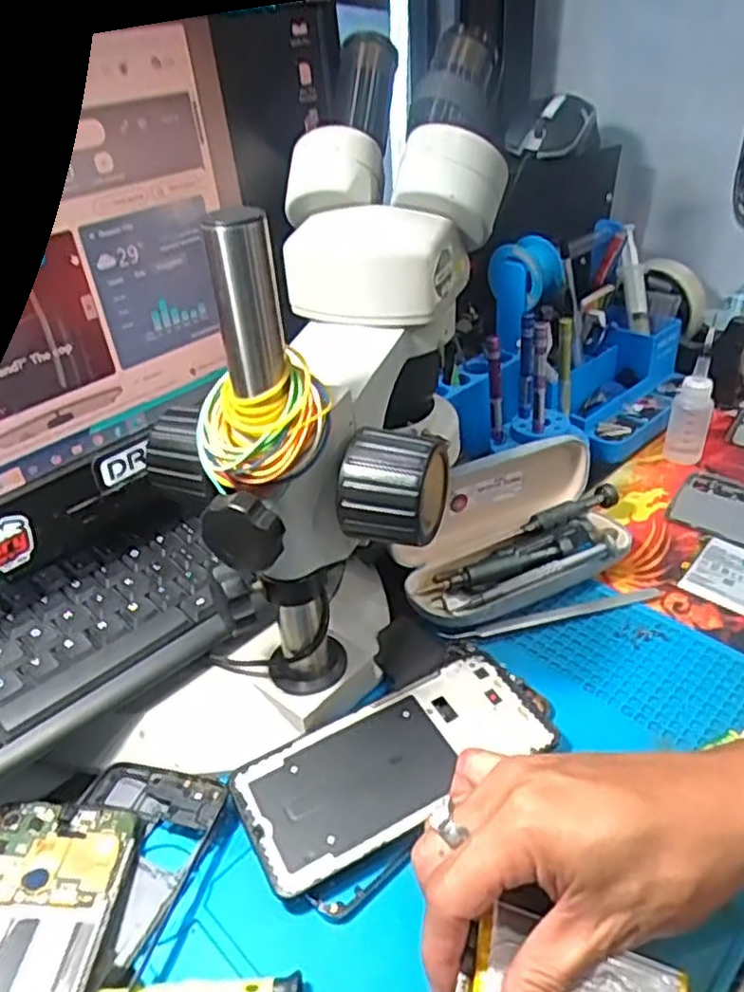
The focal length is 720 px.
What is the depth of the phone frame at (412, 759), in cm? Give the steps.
Edge pixels: (250, 843), (521, 683)
Real span ~ 16.2 cm
Apparent span = sqrt((521 - 250)**2 + (843 - 683)**2) = 315 px
Distance from the camera = focal length * real span / apparent span = 720 * 16.2 / 315 = 37.0 cm
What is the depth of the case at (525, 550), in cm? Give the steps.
Edge pixels: (404, 591), (615, 489)
Real span ~ 15.8 cm
Apparent span = sqrt((615 - 404)**2 + (591 - 489)**2) = 234 px
Distance from the camera = focal length * real span / apparent span = 720 * 15.8 / 234 = 48.6 cm
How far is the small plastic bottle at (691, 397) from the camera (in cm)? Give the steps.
Edge pixels: (712, 328), (680, 465)
Real span ~ 11.2 cm
Apparent span = sqrt((712 - 680)**2 + (465 - 328)**2) = 141 px
Distance from the camera = focal length * real span / apparent span = 720 * 11.2 / 141 = 57.2 cm
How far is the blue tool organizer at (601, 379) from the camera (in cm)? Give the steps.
Edge pixels: (601, 220), (601, 466)
Real span ~ 20.4 cm
Apparent span = 466 - 220 = 246 px
Distance from the camera = focal length * real span / apparent span = 720 * 20.4 / 246 = 59.7 cm
